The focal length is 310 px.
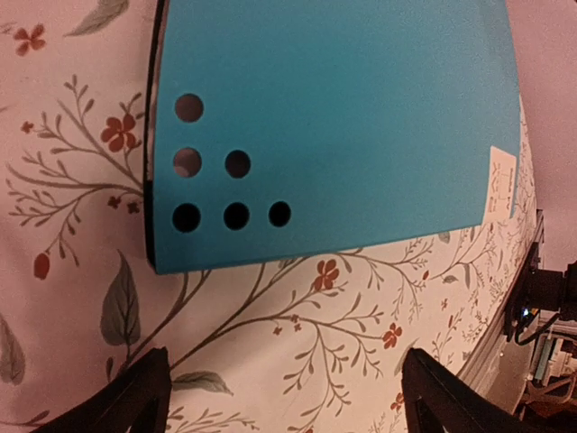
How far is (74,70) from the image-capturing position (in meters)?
0.077

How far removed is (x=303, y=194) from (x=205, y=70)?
49mm

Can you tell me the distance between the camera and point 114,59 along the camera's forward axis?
84 mm

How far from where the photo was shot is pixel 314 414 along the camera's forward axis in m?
0.136

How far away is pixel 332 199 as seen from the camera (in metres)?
0.107

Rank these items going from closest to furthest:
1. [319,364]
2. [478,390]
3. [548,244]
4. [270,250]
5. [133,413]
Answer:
[133,413], [270,250], [319,364], [478,390], [548,244]

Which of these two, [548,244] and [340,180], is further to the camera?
[548,244]

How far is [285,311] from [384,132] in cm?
8.5

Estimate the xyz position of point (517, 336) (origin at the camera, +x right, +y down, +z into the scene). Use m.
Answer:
(0.377, 0.203, 0.375)

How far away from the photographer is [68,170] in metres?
0.079

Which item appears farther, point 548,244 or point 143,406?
point 548,244

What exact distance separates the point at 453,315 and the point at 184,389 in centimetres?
21.7

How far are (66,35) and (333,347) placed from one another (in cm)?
17.4

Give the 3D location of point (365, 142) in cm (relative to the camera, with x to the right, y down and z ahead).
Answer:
(3.1, -2.7, 11.3)

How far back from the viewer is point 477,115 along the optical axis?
0.169 metres

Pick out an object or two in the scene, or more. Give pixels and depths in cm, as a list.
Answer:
- folder (343, 126): 10.6 cm

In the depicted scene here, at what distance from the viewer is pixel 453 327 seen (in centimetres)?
22.4

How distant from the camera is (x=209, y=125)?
80mm
